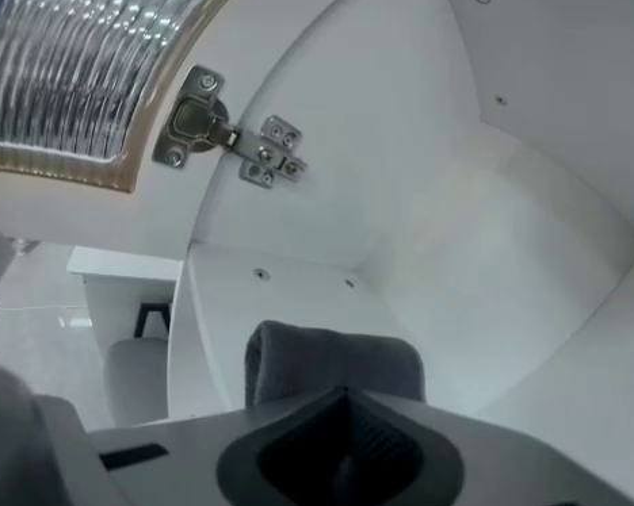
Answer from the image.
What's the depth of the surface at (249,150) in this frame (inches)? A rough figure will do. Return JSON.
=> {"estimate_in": 5}
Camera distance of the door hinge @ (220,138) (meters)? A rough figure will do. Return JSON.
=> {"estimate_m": 0.12}
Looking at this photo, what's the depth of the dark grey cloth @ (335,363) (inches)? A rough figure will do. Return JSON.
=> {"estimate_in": 4}
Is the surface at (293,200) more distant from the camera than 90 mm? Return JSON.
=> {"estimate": true}
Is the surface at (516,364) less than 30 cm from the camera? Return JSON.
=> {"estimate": true}
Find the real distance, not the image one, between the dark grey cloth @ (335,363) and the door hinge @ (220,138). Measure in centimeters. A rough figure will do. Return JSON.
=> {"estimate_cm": 15}
